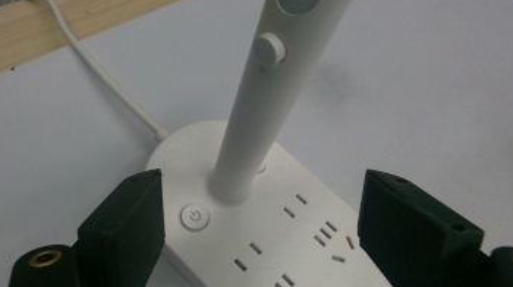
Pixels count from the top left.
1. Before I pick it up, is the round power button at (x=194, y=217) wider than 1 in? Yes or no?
No
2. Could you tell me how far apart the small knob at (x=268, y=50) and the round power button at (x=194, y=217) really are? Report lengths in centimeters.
11 cm
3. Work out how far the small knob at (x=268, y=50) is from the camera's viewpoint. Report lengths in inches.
3 in
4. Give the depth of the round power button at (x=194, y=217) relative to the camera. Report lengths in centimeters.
17 cm
